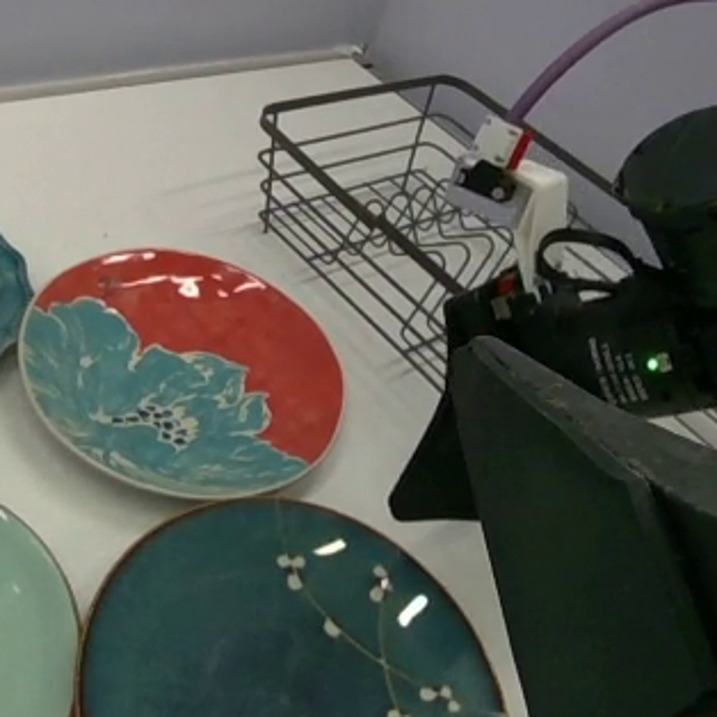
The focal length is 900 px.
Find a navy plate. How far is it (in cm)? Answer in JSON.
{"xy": [268, 642], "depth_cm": 45.8}
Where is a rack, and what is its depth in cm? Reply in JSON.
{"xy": [359, 158], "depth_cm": 88.1}
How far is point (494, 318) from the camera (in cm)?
37.2
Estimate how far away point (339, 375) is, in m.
0.599
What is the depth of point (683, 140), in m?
0.328
